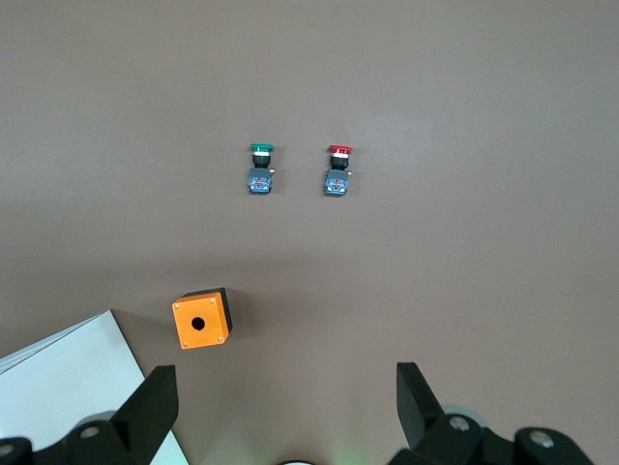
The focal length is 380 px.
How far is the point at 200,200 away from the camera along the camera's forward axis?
63.8cm

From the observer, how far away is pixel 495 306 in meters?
0.65

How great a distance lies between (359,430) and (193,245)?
452mm

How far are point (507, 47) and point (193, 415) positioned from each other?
32.78 inches

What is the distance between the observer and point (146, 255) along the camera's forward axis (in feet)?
2.15

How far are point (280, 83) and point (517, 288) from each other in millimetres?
531

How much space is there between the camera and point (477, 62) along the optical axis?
59.5 cm

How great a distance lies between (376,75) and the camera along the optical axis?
0.60 metres

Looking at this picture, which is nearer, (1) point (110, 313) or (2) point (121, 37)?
(2) point (121, 37)

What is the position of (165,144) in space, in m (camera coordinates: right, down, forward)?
(-0.246, -0.150, 0.628)

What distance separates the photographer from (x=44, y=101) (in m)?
0.62

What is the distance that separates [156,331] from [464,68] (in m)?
0.69

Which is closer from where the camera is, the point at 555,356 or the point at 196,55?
the point at 196,55

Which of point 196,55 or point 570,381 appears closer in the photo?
point 196,55

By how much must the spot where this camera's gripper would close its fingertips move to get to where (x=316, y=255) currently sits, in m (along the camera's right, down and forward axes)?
(0.019, -0.023, 0.482)

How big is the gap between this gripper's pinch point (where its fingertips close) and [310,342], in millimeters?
521

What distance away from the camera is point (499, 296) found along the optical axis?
646 millimetres

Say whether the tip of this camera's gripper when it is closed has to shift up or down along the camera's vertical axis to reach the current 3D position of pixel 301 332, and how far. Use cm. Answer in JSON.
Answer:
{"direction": "down", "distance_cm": 11.5}

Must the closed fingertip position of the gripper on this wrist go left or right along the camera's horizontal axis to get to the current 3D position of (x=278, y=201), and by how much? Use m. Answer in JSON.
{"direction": "left", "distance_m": 0.046}

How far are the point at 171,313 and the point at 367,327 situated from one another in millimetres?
348

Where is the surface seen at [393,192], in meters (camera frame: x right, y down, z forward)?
(0.136, -0.070, 0.628)

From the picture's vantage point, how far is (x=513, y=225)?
2.062ft

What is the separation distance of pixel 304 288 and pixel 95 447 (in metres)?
0.56

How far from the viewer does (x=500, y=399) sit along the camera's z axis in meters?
0.67

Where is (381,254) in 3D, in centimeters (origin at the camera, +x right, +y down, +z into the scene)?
(11.9, 3.5, 64.2)
